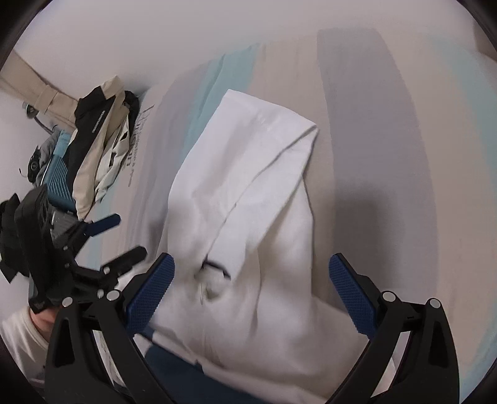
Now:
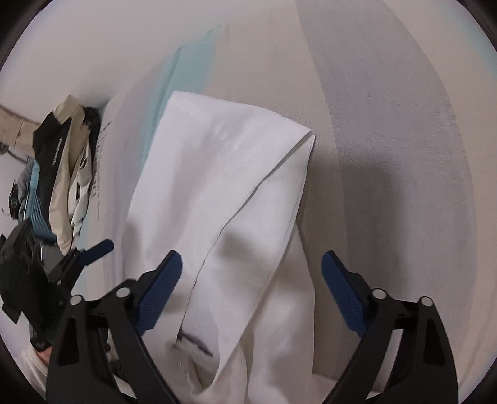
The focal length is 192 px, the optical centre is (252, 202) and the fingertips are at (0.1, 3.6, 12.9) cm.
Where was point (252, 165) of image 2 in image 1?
[278, 140]
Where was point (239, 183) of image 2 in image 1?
[268, 151]
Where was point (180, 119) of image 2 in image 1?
[235, 107]
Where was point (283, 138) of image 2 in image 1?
[298, 126]
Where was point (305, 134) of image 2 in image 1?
[312, 125]
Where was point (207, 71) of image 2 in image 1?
[249, 79]
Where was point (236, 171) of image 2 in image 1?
[268, 143]
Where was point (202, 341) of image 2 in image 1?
[223, 266]
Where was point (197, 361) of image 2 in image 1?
[214, 288]
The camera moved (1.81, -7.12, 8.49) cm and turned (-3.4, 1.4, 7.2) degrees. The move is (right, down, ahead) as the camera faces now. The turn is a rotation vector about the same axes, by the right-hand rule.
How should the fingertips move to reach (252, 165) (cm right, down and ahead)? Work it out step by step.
Match in image 1: (278, 140)
Lens distortion: too large to triangulate
Depth ≈ 16.2 cm
Right of the camera = (x - centre x) × depth / focal length = (252 - 252) × 16.2 / 192 = 0.0 cm
Down from the camera = (y - centre y) × depth / focal length = (165 - 202) × 16.2 / 192 = -3.1 cm
From the fingertips = (right, down, depth) - fingertips = (0.0, -3.1, 16.2) - (0.1, 3.6, 12.9) = (-0.1, -6.7, 3.3) cm
Would the fingertips close on that exact spot? no
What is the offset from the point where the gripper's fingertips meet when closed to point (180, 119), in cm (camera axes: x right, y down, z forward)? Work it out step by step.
Match in image 1: (235, 107)
Lens distortion: too large to triangulate
Depth ≈ 16.8 cm
Right of the camera ≈ -7.1 cm
Down from the camera ≈ -8.3 cm
From the fingertips = (right, down, depth) - fingertips = (-7.1, -8.3, 16.8) - (0.1, 3.6, 12.9) = (-7.2, -11.9, 3.9) cm
Would the fingertips close on that exact spot? no
